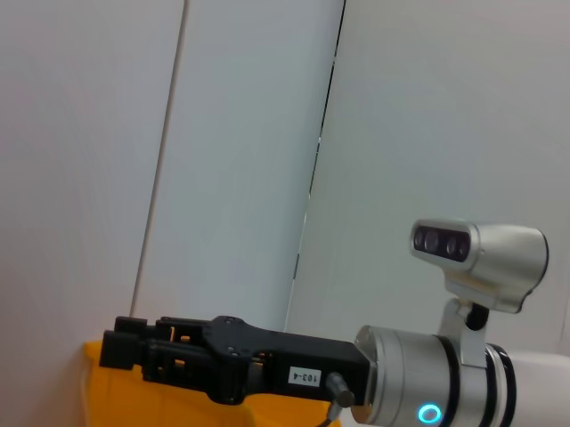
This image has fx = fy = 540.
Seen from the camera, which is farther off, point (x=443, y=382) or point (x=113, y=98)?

point (x=113, y=98)

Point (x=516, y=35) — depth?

77.7 cm

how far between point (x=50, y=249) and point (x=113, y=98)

13.9 cm

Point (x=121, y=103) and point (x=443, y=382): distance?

34.6 cm

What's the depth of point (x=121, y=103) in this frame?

48.1 cm

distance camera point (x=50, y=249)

44.6 cm

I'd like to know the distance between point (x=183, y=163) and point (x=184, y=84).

8.1 cm

